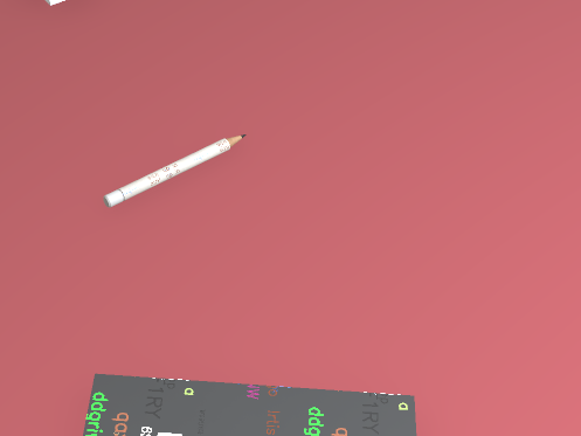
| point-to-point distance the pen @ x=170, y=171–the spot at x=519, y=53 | 316 millimetres |
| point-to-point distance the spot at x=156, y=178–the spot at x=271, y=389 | 199 millimetres |
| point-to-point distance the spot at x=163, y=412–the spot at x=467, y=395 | 179 millimetres |
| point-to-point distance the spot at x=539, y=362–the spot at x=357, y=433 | 134 millimetres |
